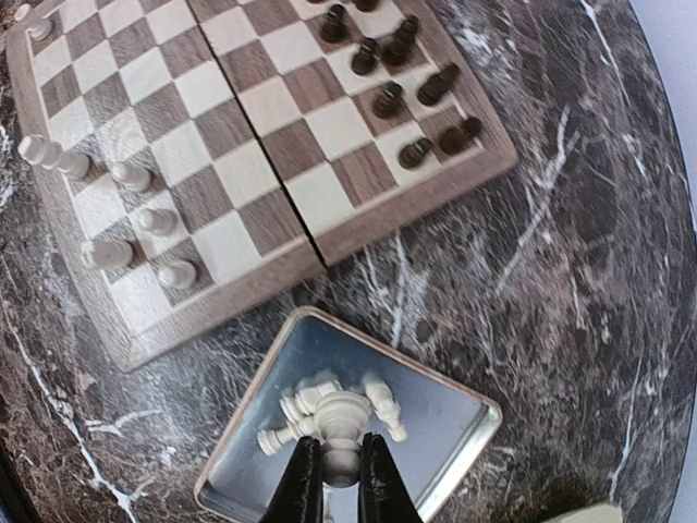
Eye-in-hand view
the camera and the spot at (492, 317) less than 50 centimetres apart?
Yes
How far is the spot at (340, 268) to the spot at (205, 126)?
Somewhere around 11.9 centimetres.
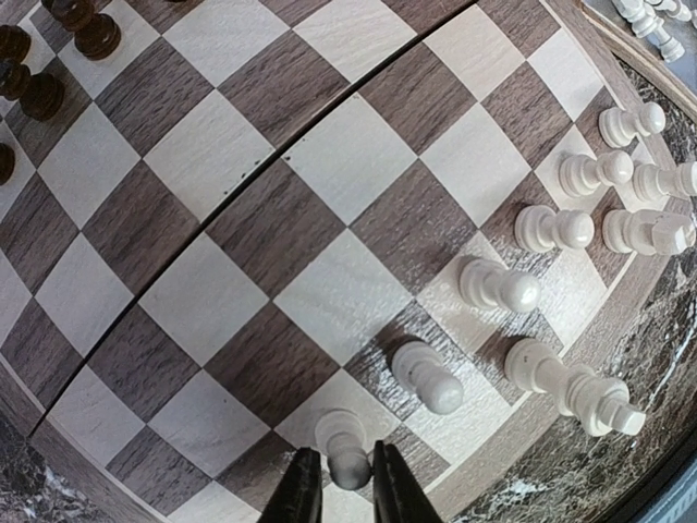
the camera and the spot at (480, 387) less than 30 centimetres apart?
Yes
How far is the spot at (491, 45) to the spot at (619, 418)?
Somewhere around 12.3 centimetres.
